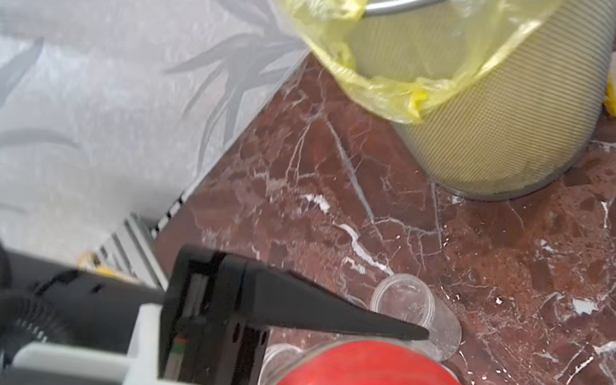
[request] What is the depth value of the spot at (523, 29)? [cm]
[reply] 24.2
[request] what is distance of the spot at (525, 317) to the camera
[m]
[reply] 0.380
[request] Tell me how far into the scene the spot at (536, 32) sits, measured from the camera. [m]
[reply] 0.263
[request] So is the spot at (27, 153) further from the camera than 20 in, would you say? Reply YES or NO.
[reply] YES
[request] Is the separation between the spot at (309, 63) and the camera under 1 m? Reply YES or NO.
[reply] YES
